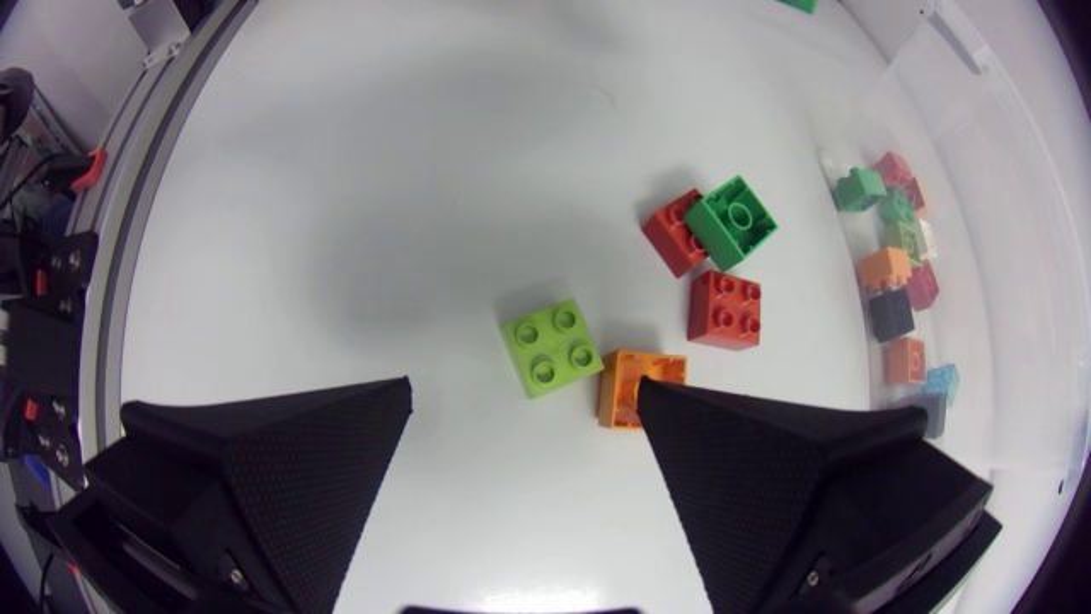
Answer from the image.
Query: How far back from the lens is the lime brick near (548,338)? Measure in centimeters. A rough figure will do. Spell it out.
Result: Fifteen centimetres.
Query: Planning a pinch grasp: is the lime brick near (548,338) narrower than the 2 centimetres finger gap? True or false?
Result: False.
Query: Distance of the orange brick near (631,364) from the lens? Measure in centimeters. A rough figure will do. Spell it out.
Result: Fifteen centimetres.
